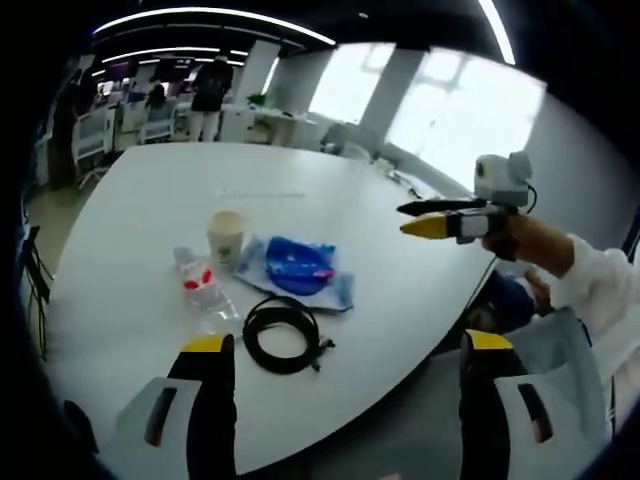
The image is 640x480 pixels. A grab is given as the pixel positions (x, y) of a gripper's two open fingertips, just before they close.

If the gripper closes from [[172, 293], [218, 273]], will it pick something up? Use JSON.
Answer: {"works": true}

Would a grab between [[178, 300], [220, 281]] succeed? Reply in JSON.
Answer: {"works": true}

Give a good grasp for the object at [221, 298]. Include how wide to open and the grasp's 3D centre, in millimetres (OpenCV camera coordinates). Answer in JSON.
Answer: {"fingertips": [[176, 295], [218, 277]], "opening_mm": 74, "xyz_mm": [-211, 58, 257]}

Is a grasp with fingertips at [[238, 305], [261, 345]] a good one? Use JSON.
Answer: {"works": false, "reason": "slips"}

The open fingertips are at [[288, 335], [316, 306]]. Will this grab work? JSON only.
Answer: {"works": true}

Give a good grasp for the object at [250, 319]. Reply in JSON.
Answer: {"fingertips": [[291, 338], [314, 308]]}

